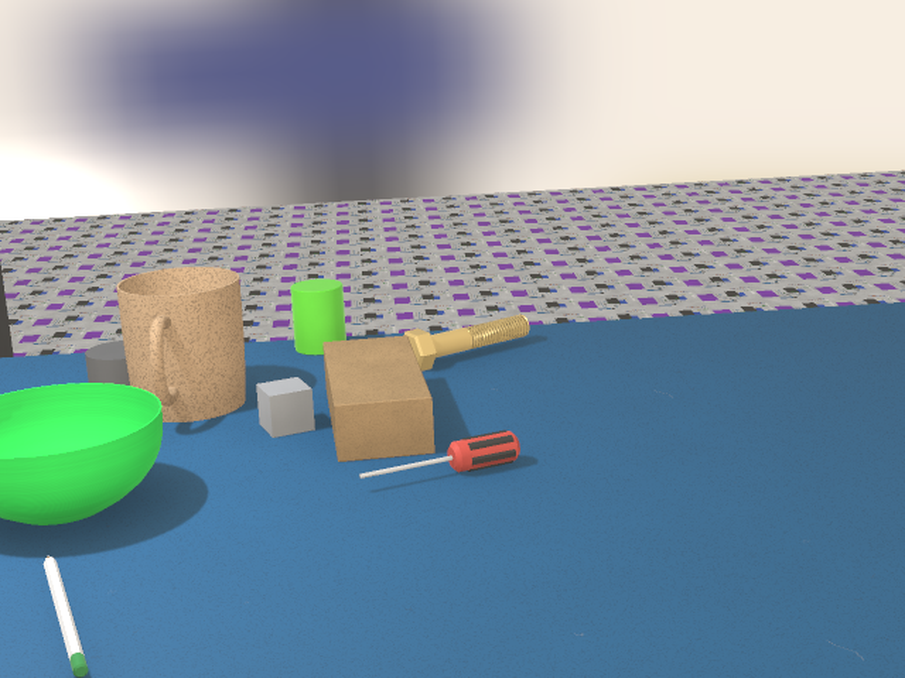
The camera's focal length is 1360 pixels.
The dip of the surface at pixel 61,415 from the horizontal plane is 75 deg.
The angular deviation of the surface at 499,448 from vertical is 22 deg.
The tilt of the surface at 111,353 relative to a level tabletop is 1 deg.
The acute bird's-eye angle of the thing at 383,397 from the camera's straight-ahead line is 7 deg.
